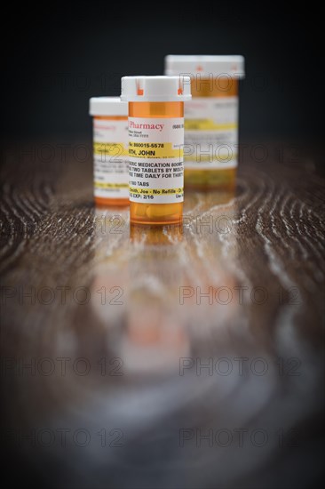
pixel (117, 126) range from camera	0.697 meters.
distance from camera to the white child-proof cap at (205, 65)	0.765 meters.
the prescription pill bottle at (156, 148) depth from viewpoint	0.636 meters.
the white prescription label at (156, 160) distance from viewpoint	0.637 meters.
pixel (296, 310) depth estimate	0.512 meters.
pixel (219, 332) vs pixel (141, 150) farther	Pixel (141, 150).
